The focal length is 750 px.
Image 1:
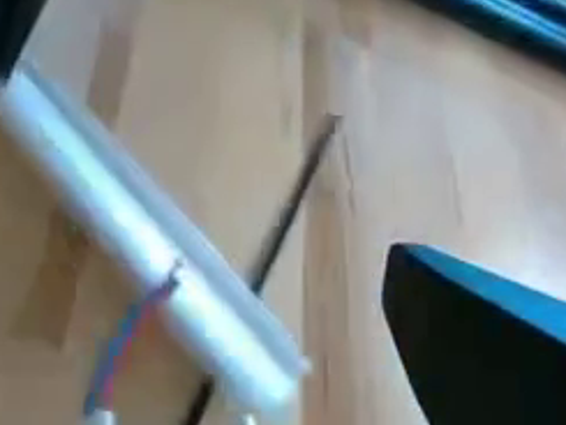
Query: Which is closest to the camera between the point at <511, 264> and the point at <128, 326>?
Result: The point at <128, 326>
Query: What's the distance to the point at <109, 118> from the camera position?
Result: 12.1 in
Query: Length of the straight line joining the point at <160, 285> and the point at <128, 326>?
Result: 0.8 in
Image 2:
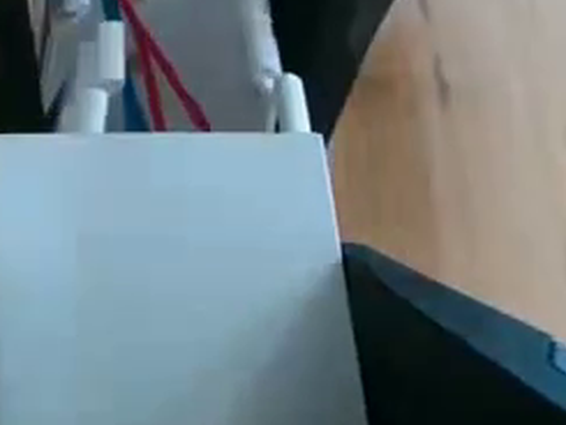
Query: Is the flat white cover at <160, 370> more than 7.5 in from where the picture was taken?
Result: No
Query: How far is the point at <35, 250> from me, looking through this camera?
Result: 3.8 in
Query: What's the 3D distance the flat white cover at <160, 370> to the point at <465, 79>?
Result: 4.1 in
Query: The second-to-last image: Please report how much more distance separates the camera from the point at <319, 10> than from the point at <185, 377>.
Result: 6.8 in
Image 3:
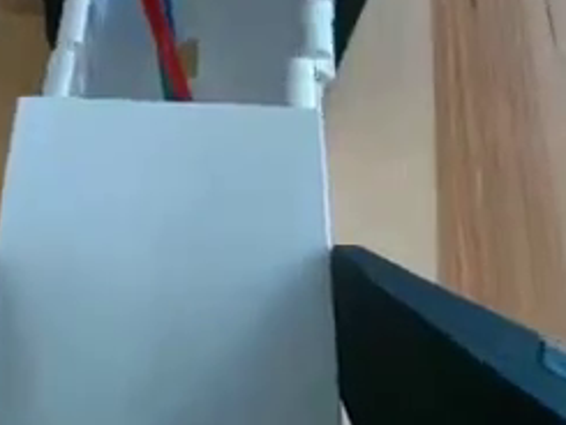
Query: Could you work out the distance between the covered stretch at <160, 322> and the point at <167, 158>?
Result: 0.9 in
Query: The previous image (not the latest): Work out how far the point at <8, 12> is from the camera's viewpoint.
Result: 4.7 in
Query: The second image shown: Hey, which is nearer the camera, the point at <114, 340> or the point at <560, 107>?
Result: The point at <114, 340>
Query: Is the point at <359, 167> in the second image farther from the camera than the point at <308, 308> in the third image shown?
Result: Yes
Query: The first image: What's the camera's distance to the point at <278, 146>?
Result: 14.0 in
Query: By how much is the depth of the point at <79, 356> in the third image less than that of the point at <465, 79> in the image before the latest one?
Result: 3.0 in
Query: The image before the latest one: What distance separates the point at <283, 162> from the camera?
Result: 4.3 in
